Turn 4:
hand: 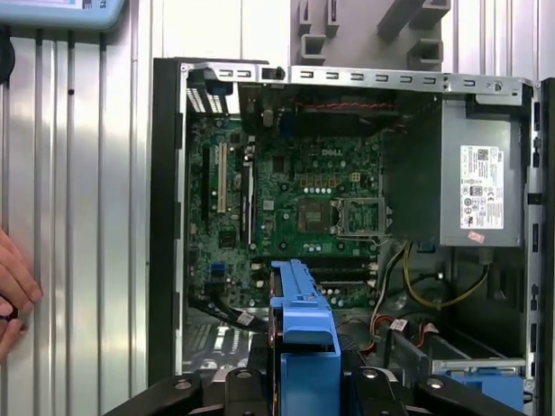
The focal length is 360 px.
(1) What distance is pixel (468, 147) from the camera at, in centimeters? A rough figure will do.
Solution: Around 33 centimeters
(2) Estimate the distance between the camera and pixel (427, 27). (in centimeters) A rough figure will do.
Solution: Around 49 centimeters
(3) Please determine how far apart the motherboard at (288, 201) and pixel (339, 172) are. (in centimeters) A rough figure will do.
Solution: Around 8 centimeters
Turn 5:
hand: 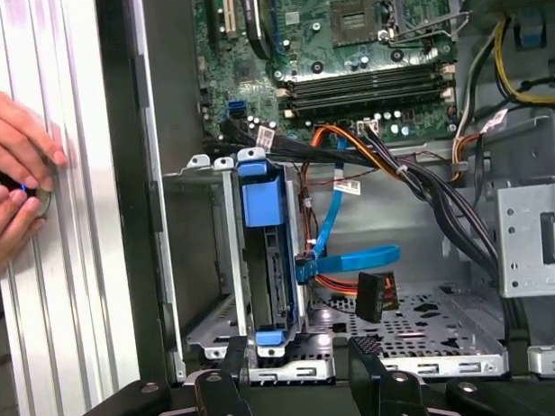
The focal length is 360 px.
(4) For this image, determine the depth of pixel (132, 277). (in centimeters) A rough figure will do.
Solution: Around 22 centimeters
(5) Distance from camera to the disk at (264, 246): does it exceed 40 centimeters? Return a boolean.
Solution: False
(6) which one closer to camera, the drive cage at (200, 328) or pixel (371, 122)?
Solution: The drive cage at (200, 328)
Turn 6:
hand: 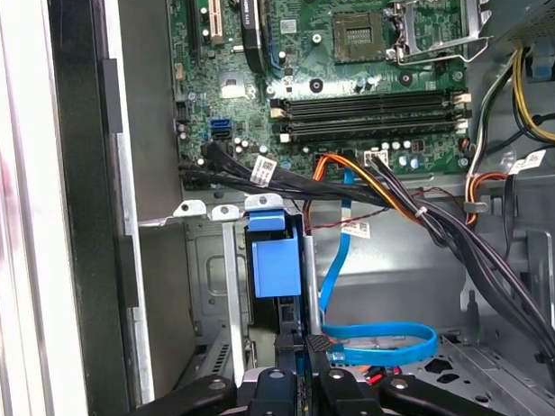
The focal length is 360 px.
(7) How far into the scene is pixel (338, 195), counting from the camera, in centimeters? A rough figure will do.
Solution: Around 25 centimeters
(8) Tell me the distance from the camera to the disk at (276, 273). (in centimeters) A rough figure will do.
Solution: Around 17 centimeters
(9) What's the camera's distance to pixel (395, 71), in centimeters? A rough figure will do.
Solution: Around 30 centimeters
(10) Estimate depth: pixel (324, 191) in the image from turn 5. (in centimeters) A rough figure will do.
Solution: Around 37 centimeters
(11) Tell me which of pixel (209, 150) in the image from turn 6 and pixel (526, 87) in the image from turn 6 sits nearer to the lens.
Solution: Pixel (209, 150) in the image from turn 6
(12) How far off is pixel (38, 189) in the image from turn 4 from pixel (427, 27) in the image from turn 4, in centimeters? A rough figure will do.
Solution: Around 56 centimeters
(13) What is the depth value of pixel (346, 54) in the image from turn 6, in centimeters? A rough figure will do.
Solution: Around 30 centimeters
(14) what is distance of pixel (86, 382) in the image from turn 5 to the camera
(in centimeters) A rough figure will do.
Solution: Around 43 centimeters
